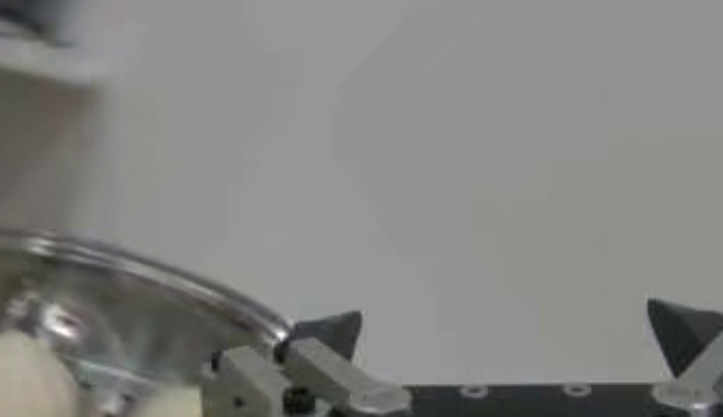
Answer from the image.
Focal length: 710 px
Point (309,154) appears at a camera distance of 0.739 meters.
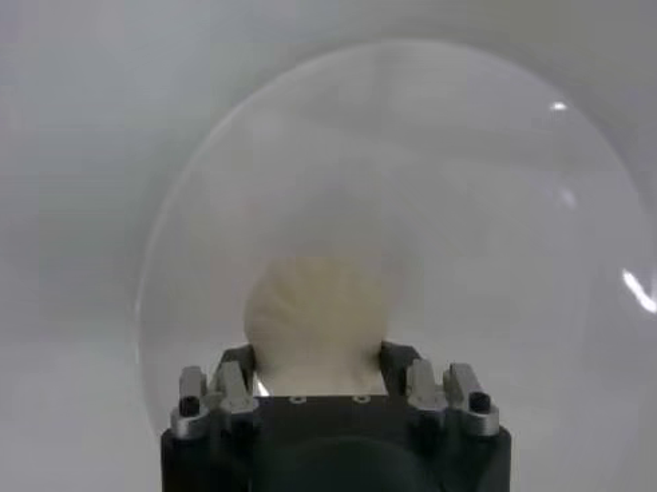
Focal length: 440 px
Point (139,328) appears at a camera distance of 0.225 meters.
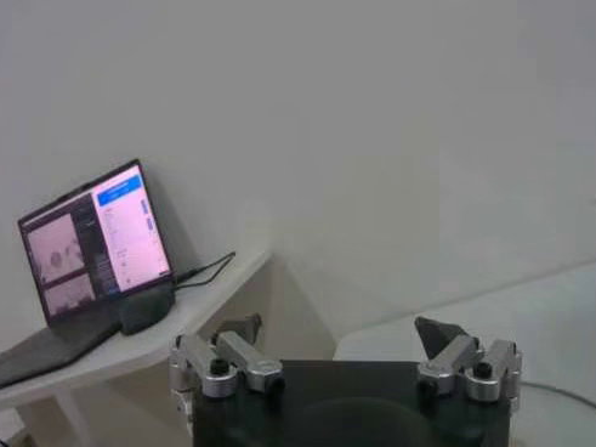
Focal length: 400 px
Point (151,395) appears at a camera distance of 0.946 meters.
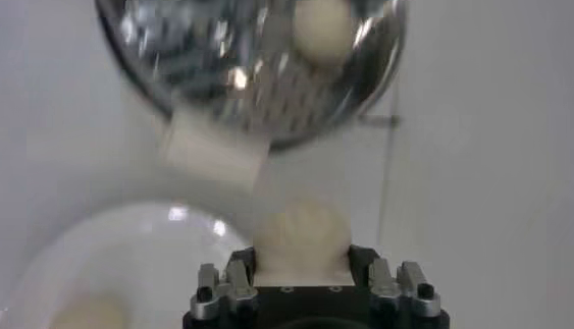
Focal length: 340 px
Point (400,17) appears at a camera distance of 0.356 meters.
